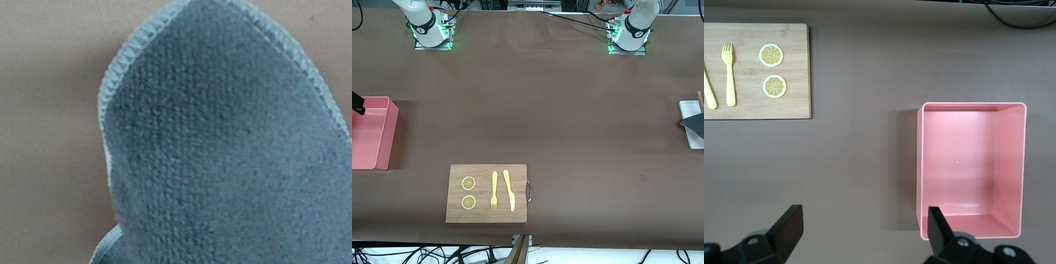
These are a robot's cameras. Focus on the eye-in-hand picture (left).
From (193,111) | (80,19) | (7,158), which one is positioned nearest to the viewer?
(193,111)

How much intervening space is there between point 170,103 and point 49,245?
0.18m

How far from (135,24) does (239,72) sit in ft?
0.43

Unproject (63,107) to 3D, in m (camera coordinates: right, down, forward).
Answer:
(-0.056, -0.012, 0.264)

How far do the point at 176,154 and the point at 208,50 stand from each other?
0.03 metres

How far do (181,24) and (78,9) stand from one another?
0.436ft

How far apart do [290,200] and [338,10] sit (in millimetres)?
143

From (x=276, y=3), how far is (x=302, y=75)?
118 mm

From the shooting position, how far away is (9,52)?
0.841ft

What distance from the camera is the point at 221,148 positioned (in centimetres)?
13.3

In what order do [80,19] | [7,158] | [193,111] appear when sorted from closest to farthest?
1. [193,111]
2. [80,19]
3. [7,158]

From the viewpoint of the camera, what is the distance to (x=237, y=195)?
136 mm

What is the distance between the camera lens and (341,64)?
255 mm

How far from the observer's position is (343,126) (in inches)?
6.28

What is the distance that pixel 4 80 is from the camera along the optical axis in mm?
260

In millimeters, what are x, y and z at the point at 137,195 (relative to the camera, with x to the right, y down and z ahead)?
(-10, 17, 136)

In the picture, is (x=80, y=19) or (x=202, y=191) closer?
(x=202, y=191)

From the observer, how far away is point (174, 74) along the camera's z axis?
0.13m

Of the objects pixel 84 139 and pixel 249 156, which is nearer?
pixel 249 156

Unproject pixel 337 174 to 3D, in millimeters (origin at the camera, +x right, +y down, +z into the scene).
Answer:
(52, 14, 155)

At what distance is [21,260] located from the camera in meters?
0.29

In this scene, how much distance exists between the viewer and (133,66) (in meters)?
0.13

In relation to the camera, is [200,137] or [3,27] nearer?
[200,137]
